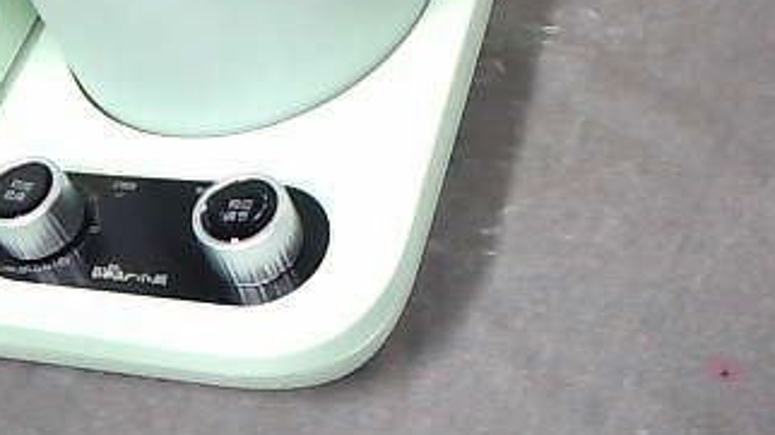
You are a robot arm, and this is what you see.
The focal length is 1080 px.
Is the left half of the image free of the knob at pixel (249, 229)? no
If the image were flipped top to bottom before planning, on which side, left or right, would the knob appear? left
